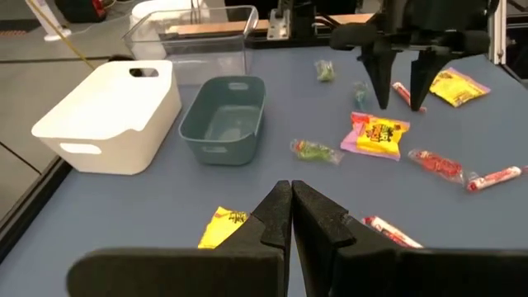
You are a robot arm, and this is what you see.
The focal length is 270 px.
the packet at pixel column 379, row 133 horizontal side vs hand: right
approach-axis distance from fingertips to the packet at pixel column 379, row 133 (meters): 0.261
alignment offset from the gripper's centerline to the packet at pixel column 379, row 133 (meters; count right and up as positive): (0.147, -0.047)
